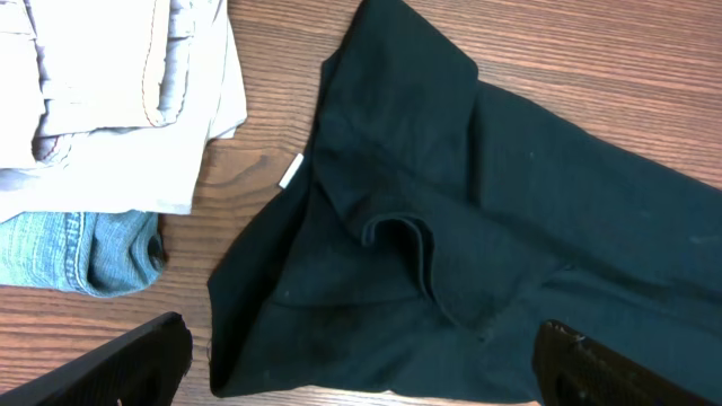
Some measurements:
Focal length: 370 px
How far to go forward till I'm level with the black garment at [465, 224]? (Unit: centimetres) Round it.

15cm

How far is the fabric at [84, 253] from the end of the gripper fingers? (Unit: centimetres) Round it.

19cm

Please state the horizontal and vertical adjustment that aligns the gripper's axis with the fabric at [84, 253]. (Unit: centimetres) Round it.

16cm left, then 4cm down

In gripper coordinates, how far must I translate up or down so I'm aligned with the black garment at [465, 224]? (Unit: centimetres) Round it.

5cm down

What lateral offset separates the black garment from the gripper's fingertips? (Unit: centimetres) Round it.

7cm right

